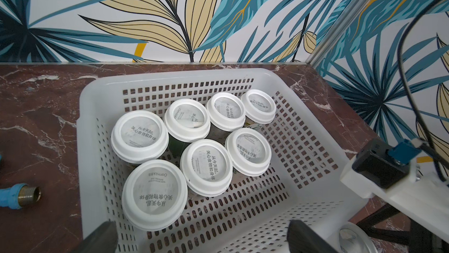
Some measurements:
**If you kept only the pixel columns with index below width / 2, would the yogurt cup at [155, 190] still be visible?
[A] yes
[B] no**
[A] yes

**A vertical line starts at the photo's centre and slides sideways. To cross the yogurt cup before reaching a side edge, which way should it slide, right or left?
[A] right
[B] left**
[B] left

